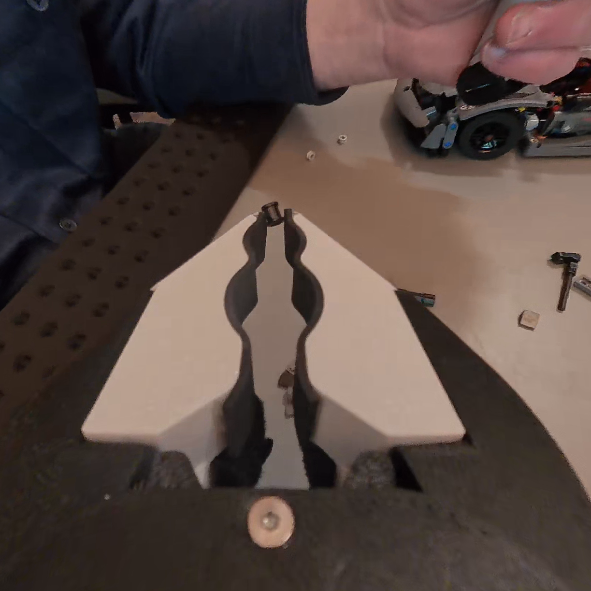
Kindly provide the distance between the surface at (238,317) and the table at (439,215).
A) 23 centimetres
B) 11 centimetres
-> A)
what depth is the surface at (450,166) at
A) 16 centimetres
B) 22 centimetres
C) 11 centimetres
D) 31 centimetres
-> D)
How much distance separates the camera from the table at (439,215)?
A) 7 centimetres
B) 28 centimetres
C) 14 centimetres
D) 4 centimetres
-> B)
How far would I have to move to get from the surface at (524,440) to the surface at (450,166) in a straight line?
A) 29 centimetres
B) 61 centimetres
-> A)
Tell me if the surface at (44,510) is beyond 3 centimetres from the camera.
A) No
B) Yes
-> B)
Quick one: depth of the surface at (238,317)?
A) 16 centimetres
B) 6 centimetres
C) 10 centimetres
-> C)
